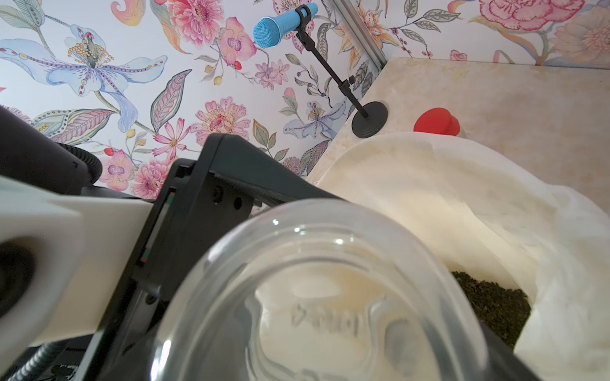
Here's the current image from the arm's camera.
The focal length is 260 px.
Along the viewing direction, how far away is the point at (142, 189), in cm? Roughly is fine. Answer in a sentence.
The point at (142, 189) lies at roughly 69 centimetres from the camera.

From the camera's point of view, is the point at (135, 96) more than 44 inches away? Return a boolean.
false

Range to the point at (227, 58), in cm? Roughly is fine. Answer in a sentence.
The point at (227, 58) has a depth from the camera of 66 centimetres.

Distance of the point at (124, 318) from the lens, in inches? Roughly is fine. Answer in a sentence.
In camera coordinates, the point at (124, 318) has a depth of 4 inches.

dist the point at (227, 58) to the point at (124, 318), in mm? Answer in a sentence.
The 3D distance between the point at (227, 58) and the point at (124, 318) comes to 669 millimetres.

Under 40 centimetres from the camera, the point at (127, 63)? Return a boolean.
false

